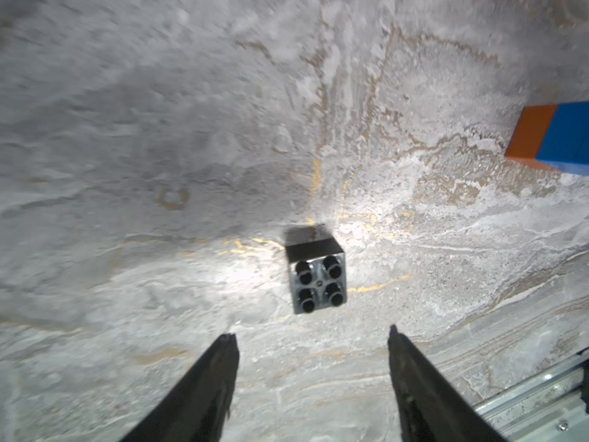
**how far ahead of the gripper tips is the orange brick near (536,115) along its axis
(Unit: centimetres) Return JSON.**
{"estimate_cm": 9.3}

**Compute the x-y correction (gripper frame, no approach) needed to point the gripper at the orange brick near (536,115). (Unit: centimetres) Return JSON. Use signs: + is left and down.**
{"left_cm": -13.3, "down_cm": -6.8}

